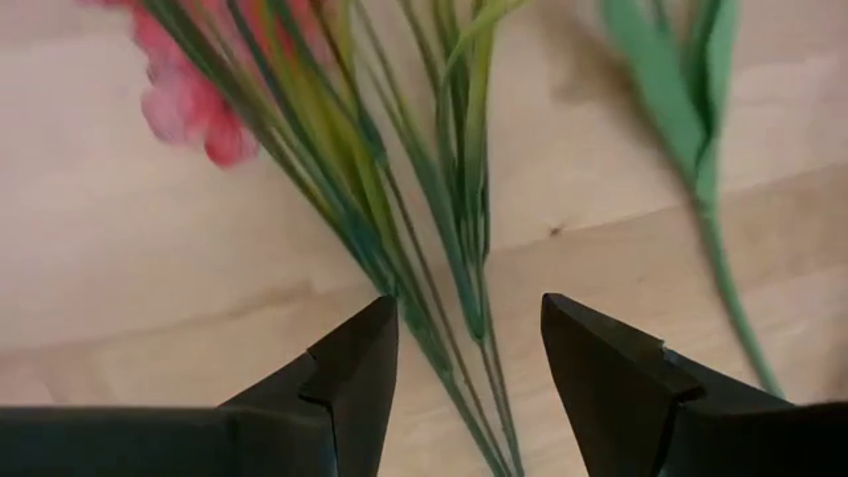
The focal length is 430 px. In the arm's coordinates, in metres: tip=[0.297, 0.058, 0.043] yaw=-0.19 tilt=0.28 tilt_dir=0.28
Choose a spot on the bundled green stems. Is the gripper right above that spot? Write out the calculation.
Bundled green stems: pixel (467, 288)
Spot straight below the gripper: (422, 266)
Error right in the picture ≈ 0.017 m
Error up in the picture ≈ -0.009 m
Picture right, in the arm's axes = (cos(yaw), sin(yaw)) = (cos(-0.19), sin(-0.19)) = (0.982, -0.189)
Picture up, in the arm's axes = (-sin(yaw), cos(yaw)) = (0.189, 0.982)
Move = error right × picture right + error up × picture up = 0.017 × (0.982, -0.189) + (-0.009) × (0.189, 0.982) = (0.015, -0.012) m
New position = tip + move = (0.297, 0.058) + (0.015, -0.012) = (0.312, 0.046) m
Length of the move = √(0.015² + (-0.012)²) = 0.019 m
Lined up (within 0.02 m)? 0.019 < 0.02, so yes
